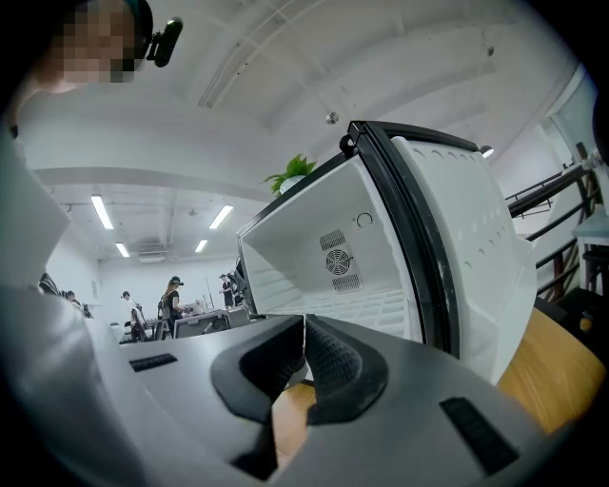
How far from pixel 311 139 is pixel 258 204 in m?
1.979

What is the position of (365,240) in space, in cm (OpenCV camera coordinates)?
(17.1, -0.9, 38.6)

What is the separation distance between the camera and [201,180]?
1.126 m

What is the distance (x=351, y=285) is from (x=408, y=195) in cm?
33.8

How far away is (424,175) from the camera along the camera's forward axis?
128mm

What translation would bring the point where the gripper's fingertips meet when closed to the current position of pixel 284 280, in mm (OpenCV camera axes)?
(-61, 71, 366)

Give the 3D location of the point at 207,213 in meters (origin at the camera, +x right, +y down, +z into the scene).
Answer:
(-2.425, -0.744, 3.144)

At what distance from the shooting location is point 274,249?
1.573 feet

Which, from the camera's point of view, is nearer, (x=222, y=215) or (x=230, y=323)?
(x=230, y=323)

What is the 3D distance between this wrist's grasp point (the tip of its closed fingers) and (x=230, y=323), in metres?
0.101

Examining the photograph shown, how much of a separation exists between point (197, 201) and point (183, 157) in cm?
211.2

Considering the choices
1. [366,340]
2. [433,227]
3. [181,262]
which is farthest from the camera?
[181,262]

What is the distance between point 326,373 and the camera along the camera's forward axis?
0.071 meters

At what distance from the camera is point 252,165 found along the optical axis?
1685 millimetres

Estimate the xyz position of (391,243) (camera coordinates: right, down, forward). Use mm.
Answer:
(123, 0, 186)

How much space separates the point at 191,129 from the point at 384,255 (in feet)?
6.965

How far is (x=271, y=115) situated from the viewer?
1.925 m

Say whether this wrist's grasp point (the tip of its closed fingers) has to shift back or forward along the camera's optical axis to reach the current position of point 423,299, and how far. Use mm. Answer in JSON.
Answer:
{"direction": "forward", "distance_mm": 22}

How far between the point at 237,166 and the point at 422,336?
194.7 centimetres

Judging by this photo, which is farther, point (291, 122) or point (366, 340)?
point (291, 122)

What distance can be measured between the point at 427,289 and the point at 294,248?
453mm

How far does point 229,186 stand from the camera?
4.532 feet

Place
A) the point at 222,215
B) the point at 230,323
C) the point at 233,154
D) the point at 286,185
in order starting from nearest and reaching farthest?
the point at 230,323 < the point at 286,185 < the point at 233,154 < the point at 222,215

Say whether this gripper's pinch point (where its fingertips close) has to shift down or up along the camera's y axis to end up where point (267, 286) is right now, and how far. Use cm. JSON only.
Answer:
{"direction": "down", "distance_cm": 7.8}

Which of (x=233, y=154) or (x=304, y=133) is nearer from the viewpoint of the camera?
(x=233, y=154)

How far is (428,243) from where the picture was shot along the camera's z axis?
122 mm

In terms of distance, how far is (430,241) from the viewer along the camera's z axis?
12.0cm
